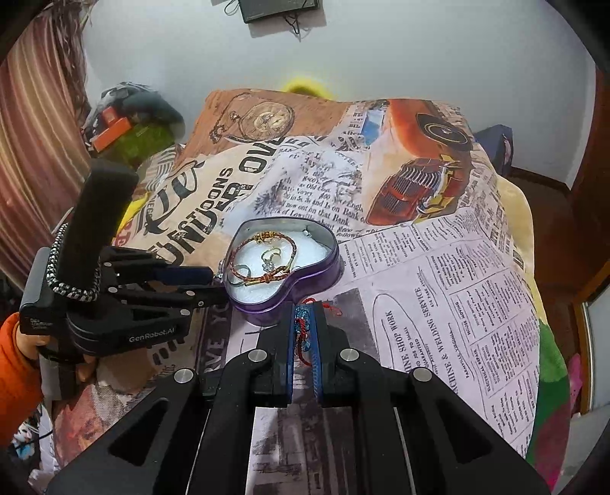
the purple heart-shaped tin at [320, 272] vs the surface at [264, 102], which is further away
That's the surface at [264, 102].

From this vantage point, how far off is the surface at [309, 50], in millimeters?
The depth is 899 mm.

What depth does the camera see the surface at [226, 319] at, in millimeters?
The surface at [226, 319] sits about 195 mm away.

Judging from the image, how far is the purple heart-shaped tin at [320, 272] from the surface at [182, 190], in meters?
Approximately 0.267 m.

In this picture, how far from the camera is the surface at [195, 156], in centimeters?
That's 48.4 cm.

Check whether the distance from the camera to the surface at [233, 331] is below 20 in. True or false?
true

